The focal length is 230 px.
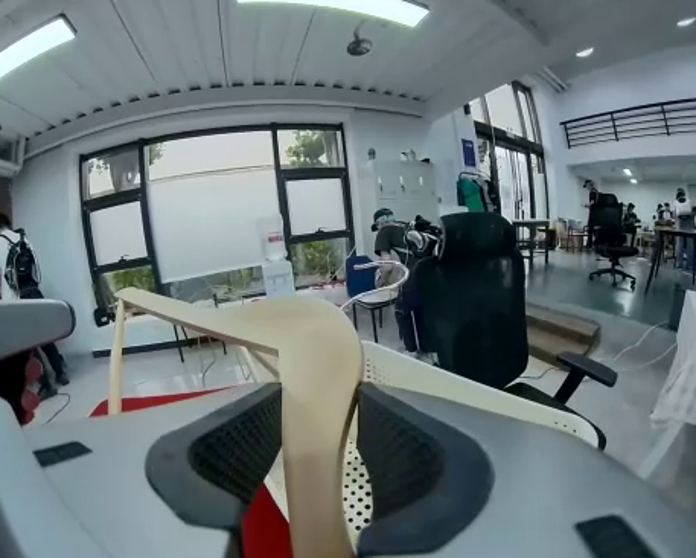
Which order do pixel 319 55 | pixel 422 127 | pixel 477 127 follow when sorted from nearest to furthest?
pixel 319 55, pixel 422 127, pixel 477 127

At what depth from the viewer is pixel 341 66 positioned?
1.980 metres

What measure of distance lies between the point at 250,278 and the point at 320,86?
2628 millimetres

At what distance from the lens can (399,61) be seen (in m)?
1.954

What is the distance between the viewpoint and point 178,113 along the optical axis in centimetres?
188.1

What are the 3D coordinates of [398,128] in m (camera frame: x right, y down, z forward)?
(0.759, -2.121, 2.926)

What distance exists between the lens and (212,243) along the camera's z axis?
8.434 feet

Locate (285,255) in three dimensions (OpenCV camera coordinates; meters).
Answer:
(-0.673, -0.255, 2.419)

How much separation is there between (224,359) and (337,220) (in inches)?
88.18

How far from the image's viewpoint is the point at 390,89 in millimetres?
2540

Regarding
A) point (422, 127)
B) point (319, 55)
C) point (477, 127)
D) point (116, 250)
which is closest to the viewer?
point (319, 55)

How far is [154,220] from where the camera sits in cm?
221.8

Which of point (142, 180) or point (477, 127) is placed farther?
point (477, 127)

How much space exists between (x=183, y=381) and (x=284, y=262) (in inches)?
59.63

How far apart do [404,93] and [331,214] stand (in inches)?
79.52

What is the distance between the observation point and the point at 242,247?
2.734 m

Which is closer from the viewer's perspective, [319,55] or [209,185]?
[319,55]

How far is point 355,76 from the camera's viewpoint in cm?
220.7

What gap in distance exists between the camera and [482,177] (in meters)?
3.272

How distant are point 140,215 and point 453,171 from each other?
449.4 cm

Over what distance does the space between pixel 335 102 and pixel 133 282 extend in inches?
136.26

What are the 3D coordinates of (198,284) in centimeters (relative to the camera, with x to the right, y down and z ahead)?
(-165.1, 7.1, 225.3)

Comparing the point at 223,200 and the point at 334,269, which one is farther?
the point at 334,269
